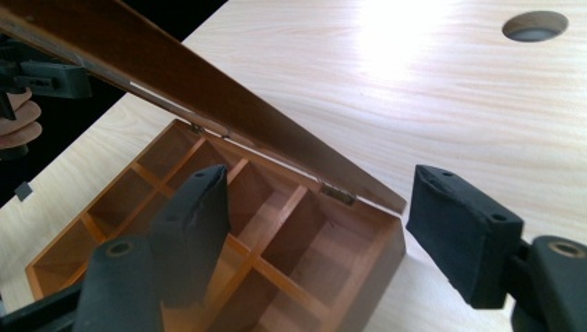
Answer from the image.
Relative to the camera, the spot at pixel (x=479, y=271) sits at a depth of 7.2 cm.
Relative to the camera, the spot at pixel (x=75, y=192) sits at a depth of 40.8 cm.
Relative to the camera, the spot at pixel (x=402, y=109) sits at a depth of 28.7 cm.
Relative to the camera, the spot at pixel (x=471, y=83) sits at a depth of 27.6 cm.
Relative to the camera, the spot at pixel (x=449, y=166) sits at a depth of 23.6 cm.
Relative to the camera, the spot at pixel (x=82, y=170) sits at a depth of 43.6 cm.
